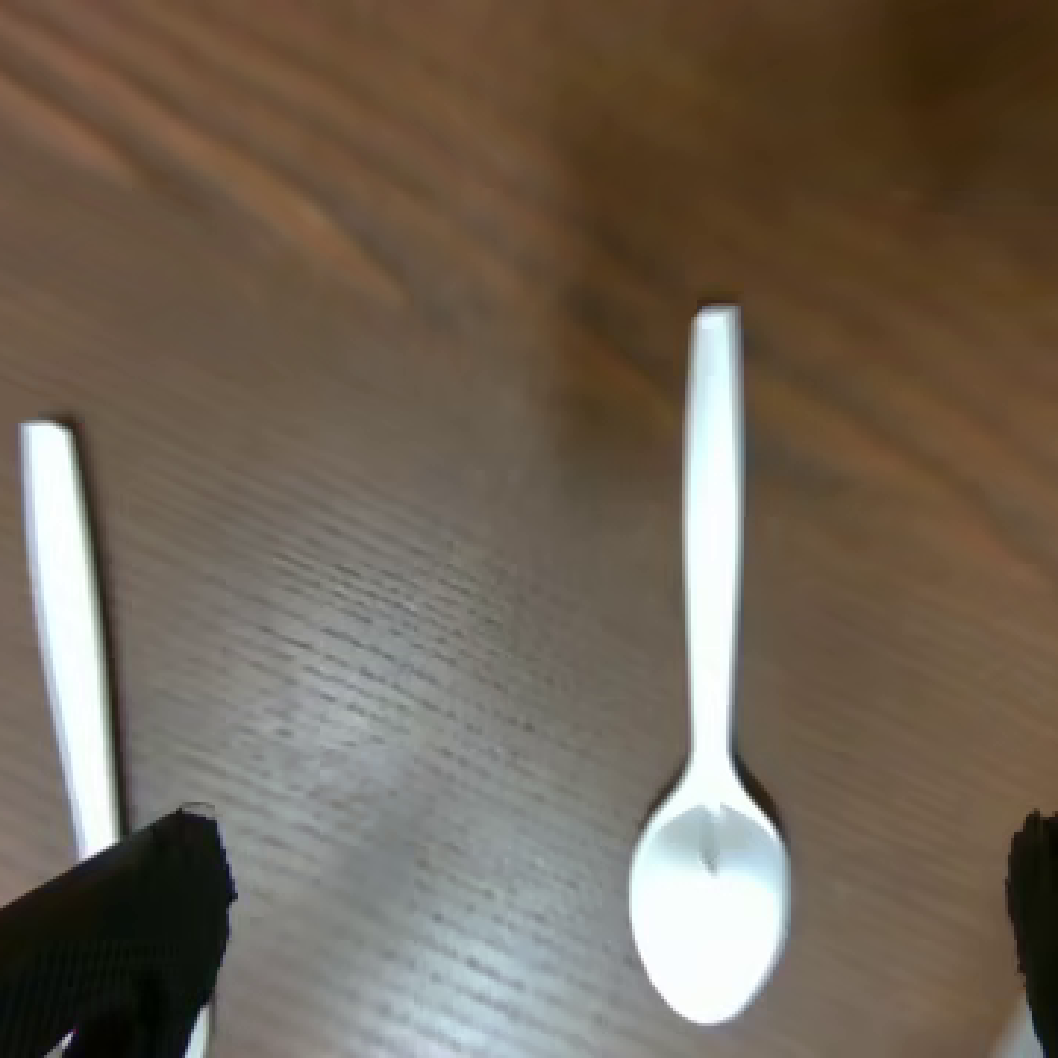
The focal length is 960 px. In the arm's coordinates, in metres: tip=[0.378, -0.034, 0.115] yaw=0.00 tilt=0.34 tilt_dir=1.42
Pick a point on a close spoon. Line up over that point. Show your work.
Close spoon: pixel (709, 871)
Spot straight below the gripper: (578, 610)
Gap right in the picture ≈ 0.030 m
Gap up in the picture ≈ -0.061 m
Picture right, in the arm's axes = (cos(yaw), sin(yaw)) = (cos(0.00), sin(0.00)) = (1.000, 0.000)
Picture up, in the arm's axes = (-sin(yaw), cos(yaw)) = (0.000, 1.000)
Move = gap right · picture right + gap up · picture up = 0.030 · (1.000, 0.000) + (-0.061) · (0.000, 1.000) = (0.030, -0.061) m
New position = tip + move = (0.378, -0.034) + (0.030, -0.061) = (0.408, -0.095) m
Distance to move = √(0.030² + (-0.061)²) = 0.068 m
Lined up already (within 0.02 m)? 0.068 ≥ 0.02, so no
